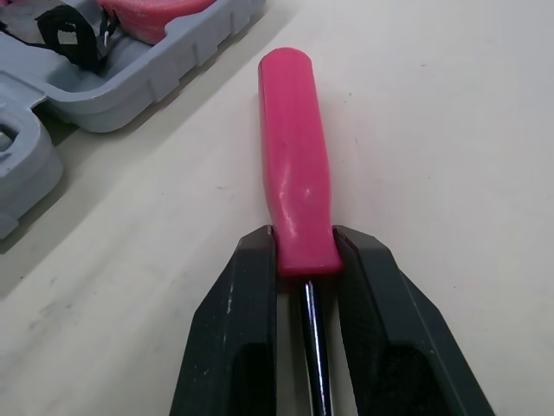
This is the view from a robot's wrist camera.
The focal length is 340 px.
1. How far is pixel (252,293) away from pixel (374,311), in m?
0.024 m.
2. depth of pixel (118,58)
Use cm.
14.3 cm.
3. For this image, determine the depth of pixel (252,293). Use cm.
6.7 cm.
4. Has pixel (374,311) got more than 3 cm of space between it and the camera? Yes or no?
Yes.
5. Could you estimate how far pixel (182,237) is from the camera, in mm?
104 mm.
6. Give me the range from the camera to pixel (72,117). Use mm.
116 mm.
